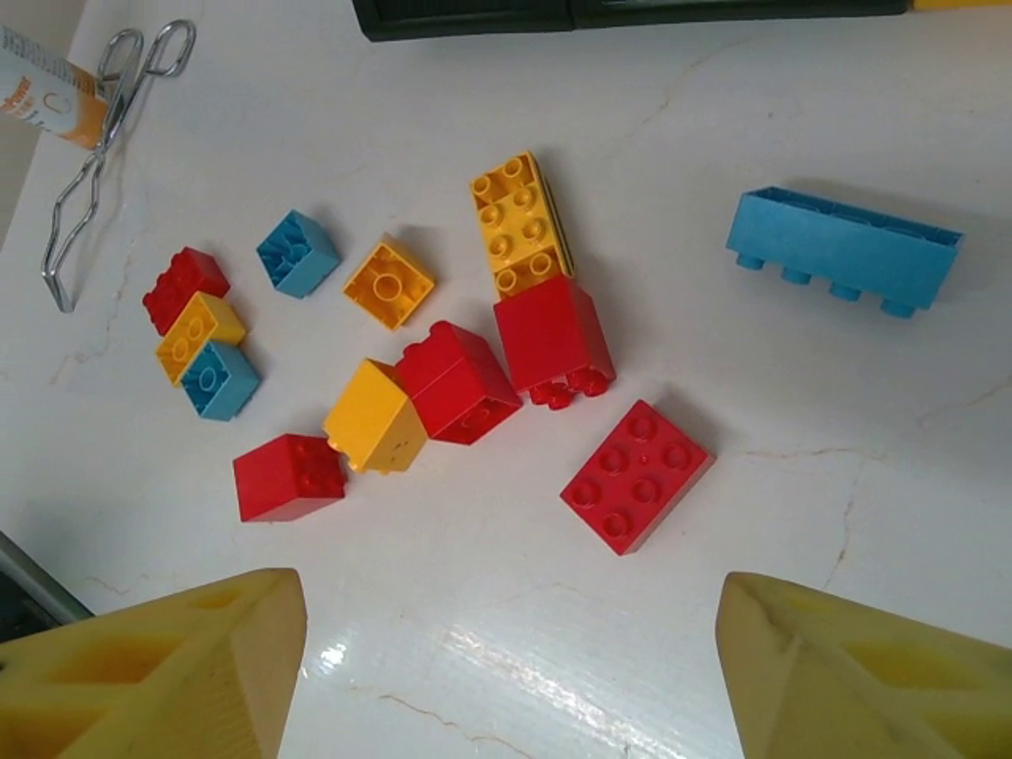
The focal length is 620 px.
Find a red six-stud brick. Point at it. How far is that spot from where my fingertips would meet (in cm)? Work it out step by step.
Where the fingertips would meet: at (511, 601), depth ≈ 9.4 cm
Red six-stud brick: at (636, 475), depth ≈ 22.2 cm
Forward = object depth - fingertip depth = 22.2 - 9.4 = 12.8 cm
Right of the fingertips ≈ 4.6 cm
Down from the fingertips ≈ 0.1 cm
Distance = √(forward² + right² + down²) = √(12.8² + 4.6² + 0.1²) = 13.6 cm
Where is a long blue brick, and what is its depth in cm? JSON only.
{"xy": [843, 249], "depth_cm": 19.0}
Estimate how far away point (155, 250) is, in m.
0.421
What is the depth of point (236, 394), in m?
0.339
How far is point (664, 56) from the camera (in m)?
0.266
